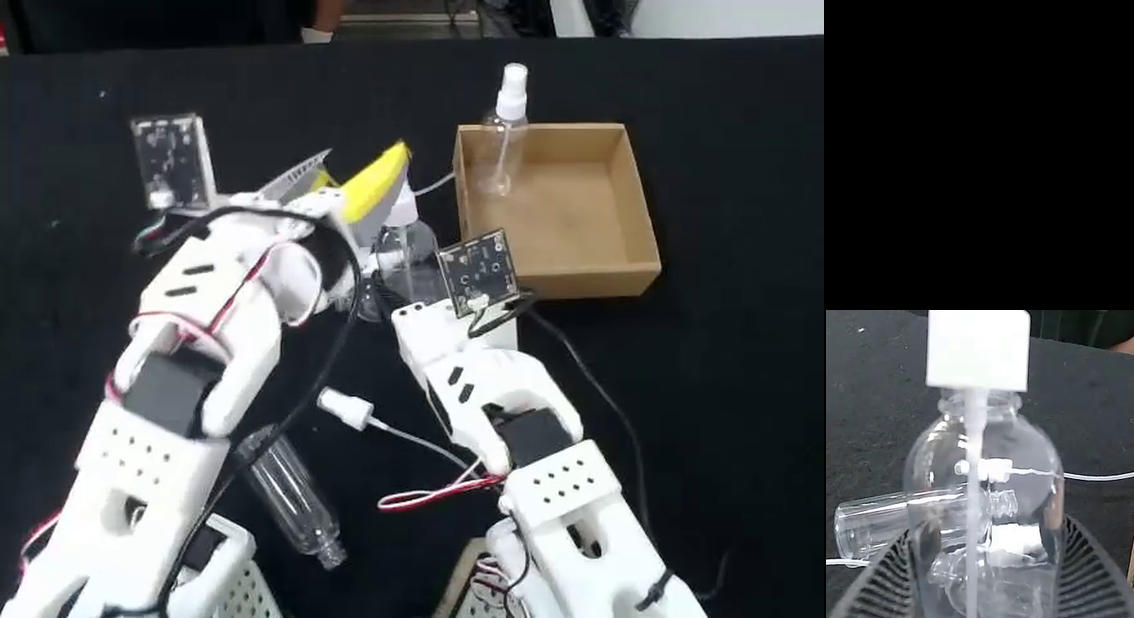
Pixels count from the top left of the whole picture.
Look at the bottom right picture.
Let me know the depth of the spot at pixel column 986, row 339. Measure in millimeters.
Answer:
About 87 mm.
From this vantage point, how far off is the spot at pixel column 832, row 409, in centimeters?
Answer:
About 38.7 cm.
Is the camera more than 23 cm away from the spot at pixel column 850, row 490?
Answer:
Yes.
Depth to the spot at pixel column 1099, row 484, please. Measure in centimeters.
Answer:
About 29.7 cm.
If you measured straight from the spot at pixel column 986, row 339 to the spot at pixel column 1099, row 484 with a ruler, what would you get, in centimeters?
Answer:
About 23.6 cm.
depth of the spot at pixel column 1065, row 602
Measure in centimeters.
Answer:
About 9.1 cm.
